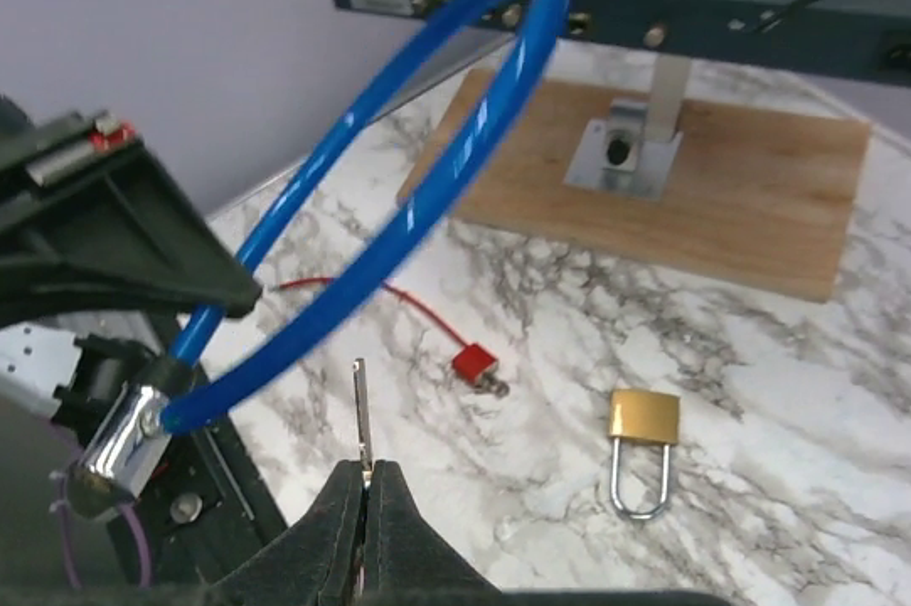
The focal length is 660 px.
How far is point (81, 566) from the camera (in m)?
0.619
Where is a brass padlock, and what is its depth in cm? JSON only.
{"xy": [642, 414], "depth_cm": 56.8}
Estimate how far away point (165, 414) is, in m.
0.237
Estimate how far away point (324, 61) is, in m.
0.786
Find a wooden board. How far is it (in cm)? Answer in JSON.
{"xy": [755, 207], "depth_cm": 64.3}
